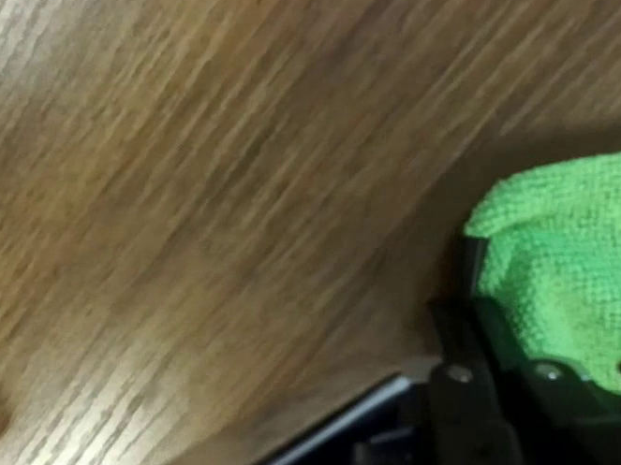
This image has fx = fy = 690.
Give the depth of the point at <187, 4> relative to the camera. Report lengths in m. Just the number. 0.146
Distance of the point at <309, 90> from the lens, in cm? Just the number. 15.3
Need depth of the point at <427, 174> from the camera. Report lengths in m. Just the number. 0.161
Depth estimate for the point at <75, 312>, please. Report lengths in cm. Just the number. 17.3
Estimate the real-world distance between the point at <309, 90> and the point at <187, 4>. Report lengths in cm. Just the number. 3.0
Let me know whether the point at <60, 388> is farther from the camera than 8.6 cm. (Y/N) Y
